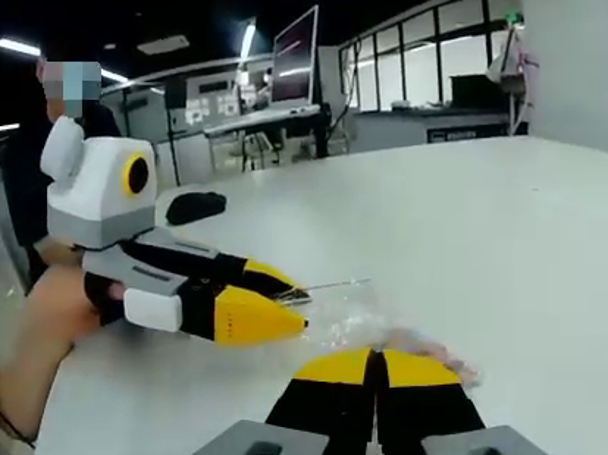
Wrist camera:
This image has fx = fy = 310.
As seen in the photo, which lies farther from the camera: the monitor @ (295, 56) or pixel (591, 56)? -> pixel (591, 56)
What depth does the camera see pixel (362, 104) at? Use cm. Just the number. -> 527
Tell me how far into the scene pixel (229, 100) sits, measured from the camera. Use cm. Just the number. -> 480
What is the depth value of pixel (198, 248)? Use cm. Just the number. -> 21
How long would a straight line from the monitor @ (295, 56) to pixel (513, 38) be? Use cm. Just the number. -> 251
